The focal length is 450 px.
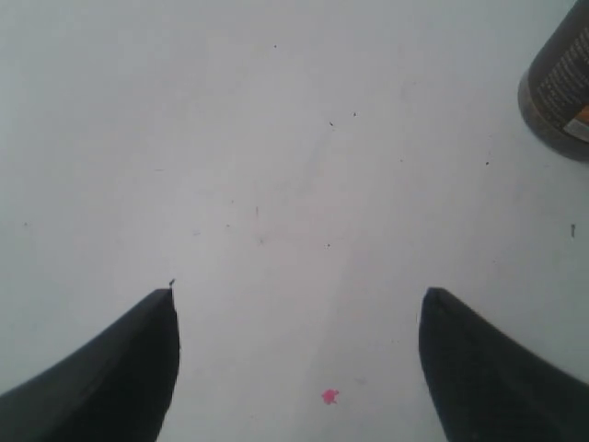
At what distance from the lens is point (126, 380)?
0.287 ft

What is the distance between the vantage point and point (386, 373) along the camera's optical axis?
0.735 feet

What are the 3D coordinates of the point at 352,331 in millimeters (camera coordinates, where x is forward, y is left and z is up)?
(231, -30, -66)

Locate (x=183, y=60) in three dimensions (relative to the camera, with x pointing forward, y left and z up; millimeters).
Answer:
(290, 70, 89)

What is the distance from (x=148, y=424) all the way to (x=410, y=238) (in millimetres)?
178

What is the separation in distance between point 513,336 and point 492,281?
0.028 metres

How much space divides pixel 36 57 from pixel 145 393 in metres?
0.267

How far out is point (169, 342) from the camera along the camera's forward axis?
0.111m

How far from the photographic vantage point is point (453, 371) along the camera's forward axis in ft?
0.321

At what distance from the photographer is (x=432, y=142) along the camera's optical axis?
26.7 cm

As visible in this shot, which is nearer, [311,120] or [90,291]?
[90,291]

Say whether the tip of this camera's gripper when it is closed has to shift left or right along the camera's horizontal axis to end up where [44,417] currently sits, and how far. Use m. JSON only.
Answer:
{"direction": "left", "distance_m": 0.037}

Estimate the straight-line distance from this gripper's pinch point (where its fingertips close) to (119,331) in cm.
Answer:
4.6

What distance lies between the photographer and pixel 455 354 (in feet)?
0.317

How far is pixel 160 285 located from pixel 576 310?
0.214 meters

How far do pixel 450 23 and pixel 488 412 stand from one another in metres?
0.270

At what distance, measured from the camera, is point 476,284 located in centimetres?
23.8

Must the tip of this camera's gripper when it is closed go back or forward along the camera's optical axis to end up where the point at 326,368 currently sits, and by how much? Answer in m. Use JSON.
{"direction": "forward", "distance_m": 0.106}

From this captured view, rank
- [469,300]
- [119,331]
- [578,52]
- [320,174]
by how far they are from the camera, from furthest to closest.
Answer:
[320,174] → [469,300] → [578,52] → [119,331]

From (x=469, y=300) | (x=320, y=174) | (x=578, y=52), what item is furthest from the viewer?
(x=320, y=174)

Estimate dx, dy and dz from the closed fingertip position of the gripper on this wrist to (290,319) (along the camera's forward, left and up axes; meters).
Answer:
(0.114, 0.003, -0.029)

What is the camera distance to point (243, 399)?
22.1 cm

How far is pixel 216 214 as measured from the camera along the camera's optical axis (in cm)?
25.4

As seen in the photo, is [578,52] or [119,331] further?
[578,52]

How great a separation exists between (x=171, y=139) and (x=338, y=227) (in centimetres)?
11.2

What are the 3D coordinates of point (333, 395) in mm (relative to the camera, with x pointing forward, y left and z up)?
(221, -20, -94)
